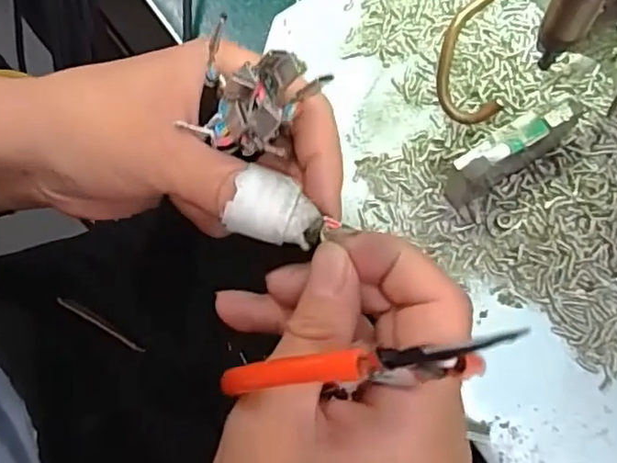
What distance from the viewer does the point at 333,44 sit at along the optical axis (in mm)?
272

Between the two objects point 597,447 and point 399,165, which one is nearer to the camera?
point 597,447

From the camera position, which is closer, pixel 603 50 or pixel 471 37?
pixel 603 50

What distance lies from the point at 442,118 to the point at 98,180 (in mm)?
143

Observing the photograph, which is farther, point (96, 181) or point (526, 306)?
point (526, 306)

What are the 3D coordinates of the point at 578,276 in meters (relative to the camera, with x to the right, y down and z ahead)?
(0.105, 0.017, 0.233)

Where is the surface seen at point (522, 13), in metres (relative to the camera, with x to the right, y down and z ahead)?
(0.097, -0.099, 0.263)

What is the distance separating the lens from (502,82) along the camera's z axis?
253 millimetres

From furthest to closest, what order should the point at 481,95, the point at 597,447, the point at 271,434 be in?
the point at 481,95 → the point at 597,447 → the point at 271,434

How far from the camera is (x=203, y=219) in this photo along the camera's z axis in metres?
0.222

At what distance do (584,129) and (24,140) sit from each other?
0.212 meters

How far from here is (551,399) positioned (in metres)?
0.228

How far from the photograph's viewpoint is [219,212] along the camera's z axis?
18.4 centimetres

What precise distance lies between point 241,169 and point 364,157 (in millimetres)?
86

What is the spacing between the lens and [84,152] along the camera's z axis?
192 millimetres

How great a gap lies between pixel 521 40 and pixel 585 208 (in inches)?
3.14

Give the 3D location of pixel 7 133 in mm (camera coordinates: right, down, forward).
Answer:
(-99, -33, 200)

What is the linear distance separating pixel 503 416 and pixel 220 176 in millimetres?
139

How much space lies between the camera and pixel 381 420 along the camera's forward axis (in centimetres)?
15.6

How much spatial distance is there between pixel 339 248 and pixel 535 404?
109mm

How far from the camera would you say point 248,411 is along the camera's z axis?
168mm

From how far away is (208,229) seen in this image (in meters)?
0.227

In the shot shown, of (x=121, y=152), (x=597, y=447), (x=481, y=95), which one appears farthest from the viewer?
(x=481, y=95)
